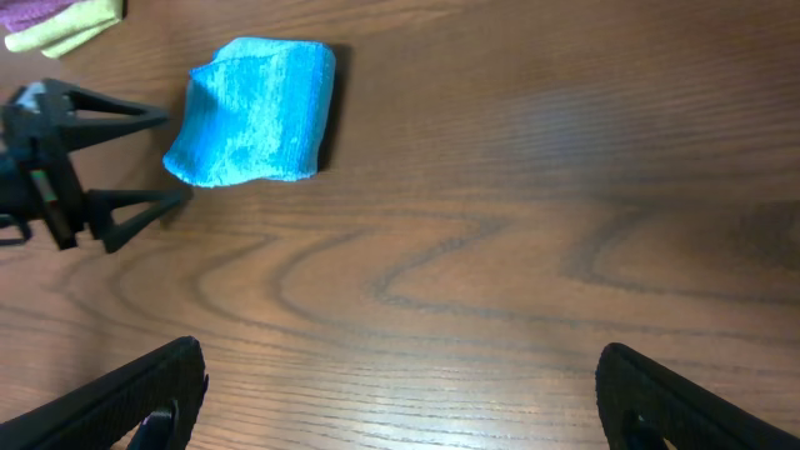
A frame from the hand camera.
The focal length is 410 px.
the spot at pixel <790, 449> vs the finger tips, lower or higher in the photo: lower
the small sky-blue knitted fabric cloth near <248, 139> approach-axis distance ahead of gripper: 26.5 cm
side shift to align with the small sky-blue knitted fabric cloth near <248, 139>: left: 12.6 cm
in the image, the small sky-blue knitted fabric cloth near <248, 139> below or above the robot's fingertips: above
